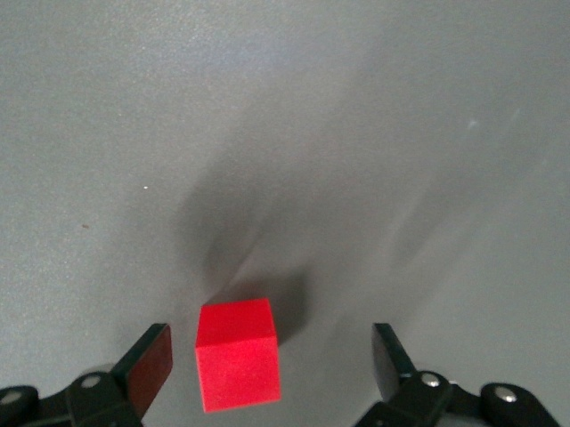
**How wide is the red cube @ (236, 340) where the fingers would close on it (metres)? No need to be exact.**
0.03m

